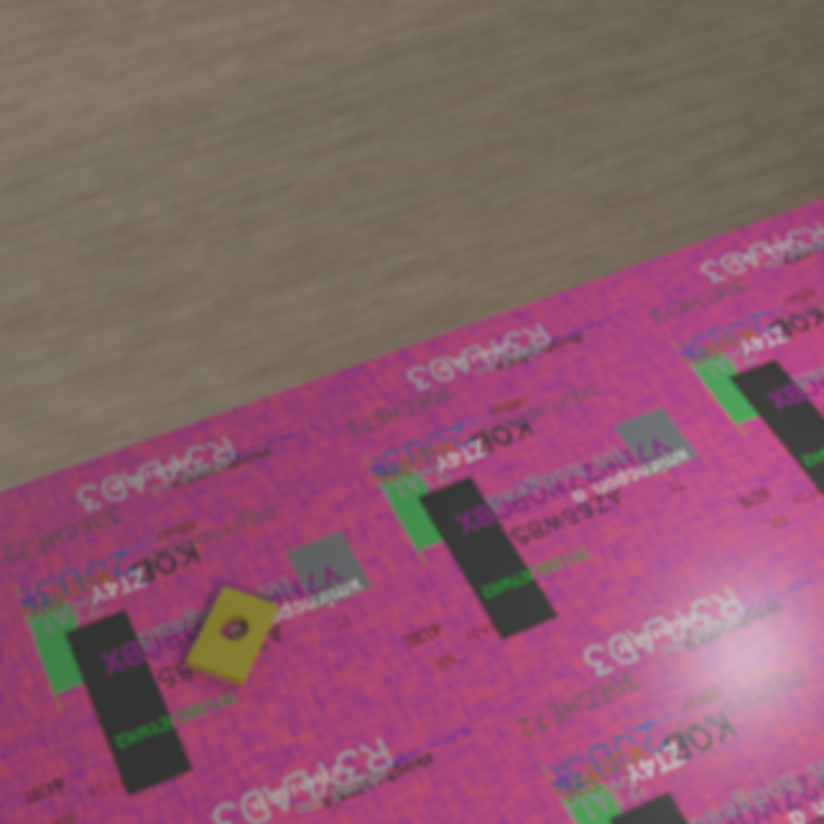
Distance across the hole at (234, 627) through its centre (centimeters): 2.2 centimetres
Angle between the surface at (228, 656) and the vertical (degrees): 89°
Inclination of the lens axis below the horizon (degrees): 52°
